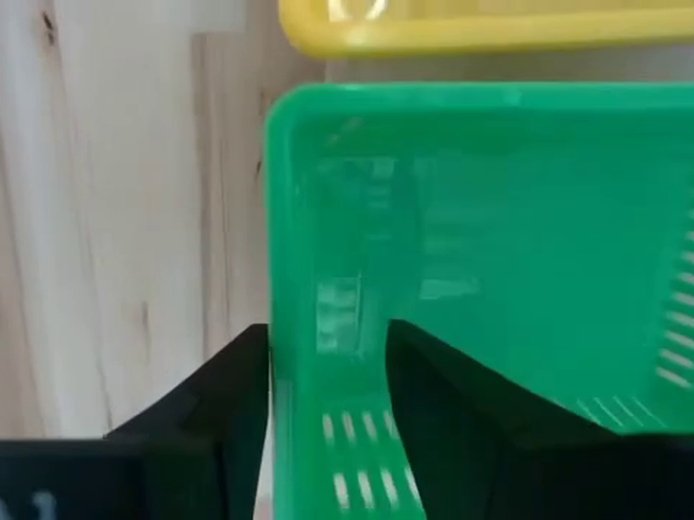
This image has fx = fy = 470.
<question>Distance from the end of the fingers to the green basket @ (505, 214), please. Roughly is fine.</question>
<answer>10 cm</answer>
